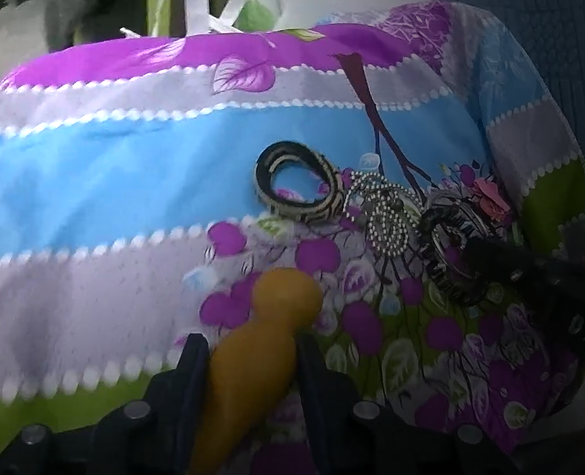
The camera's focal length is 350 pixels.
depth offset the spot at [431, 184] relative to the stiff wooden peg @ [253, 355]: 0.13 meters
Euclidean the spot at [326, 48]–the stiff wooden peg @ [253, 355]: 0.25 meters
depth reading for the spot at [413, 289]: 0.18 meters
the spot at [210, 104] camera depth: 0.19 meters
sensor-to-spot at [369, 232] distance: 0.19 meters
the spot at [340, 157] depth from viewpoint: 0.21 meters
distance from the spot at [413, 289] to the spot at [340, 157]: 0.09 meters
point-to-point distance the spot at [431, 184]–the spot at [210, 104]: 0.15 meters
